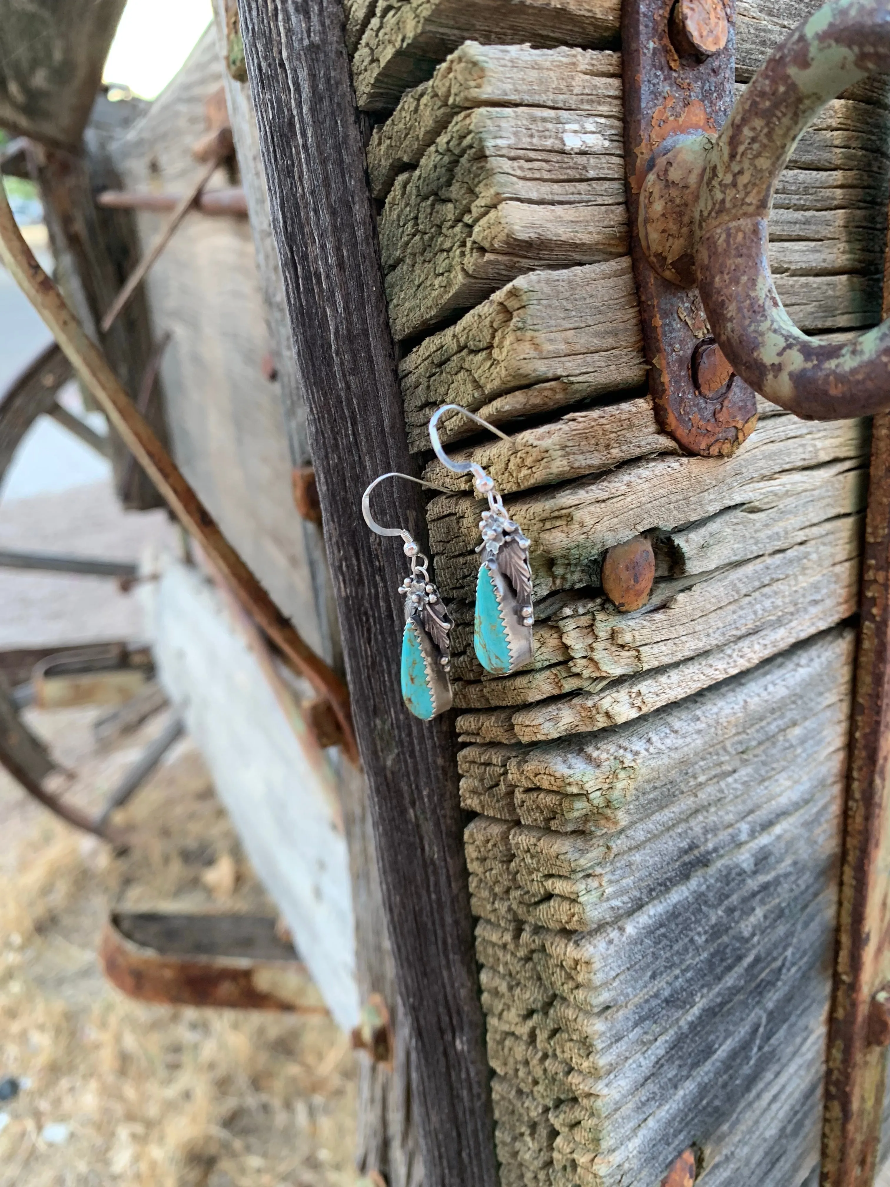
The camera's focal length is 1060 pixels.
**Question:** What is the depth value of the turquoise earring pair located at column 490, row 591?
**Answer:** 15.5 cm.

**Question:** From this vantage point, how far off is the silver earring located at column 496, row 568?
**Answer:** 15.5 cm.

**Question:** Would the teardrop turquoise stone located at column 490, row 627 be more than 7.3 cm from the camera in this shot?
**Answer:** Yep.

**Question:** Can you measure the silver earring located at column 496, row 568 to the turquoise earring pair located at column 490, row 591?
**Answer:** 0.4 cm.

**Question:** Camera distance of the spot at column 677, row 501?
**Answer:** 16.9 cm.

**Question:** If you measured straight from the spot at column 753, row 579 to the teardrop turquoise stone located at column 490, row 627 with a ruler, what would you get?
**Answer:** 5.6 cm.

